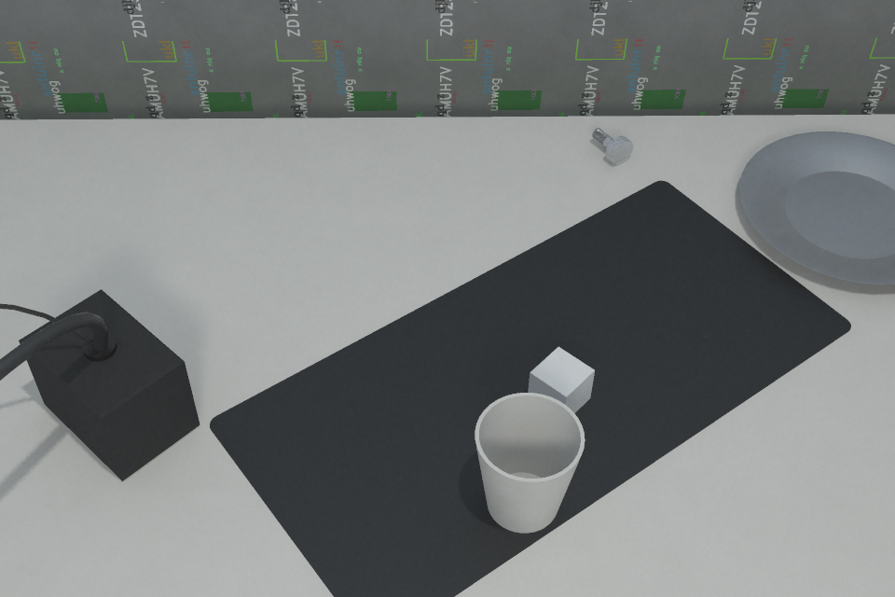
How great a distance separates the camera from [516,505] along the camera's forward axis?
0.853 metres

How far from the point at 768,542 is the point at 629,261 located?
0.317 metres

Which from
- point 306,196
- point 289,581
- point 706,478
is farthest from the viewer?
point 306,196

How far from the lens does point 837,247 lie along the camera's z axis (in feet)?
3.641

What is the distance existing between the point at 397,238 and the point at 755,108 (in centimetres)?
51.5

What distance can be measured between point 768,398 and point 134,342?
1.763 feet

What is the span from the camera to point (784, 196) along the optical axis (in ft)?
3.804

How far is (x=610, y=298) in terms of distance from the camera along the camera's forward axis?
41.94 inches

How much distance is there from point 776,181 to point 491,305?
340 mm

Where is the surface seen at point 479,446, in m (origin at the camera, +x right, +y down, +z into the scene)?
(0.024, 0.109, 0.840)

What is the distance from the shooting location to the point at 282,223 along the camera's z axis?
3.714 feet

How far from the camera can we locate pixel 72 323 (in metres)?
0.812

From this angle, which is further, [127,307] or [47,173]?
[47,173]

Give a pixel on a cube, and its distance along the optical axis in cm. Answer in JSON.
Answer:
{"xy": [563, 379], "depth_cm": 94.9}

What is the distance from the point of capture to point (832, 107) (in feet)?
4.487

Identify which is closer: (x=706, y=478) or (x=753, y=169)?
(x=706, y=478)

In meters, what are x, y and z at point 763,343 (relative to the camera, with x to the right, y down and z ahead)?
(0.286, 0.041, 1.030)

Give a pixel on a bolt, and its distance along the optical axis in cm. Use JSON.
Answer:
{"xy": [614, 146], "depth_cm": 118.1}

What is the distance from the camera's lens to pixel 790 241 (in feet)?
3.623
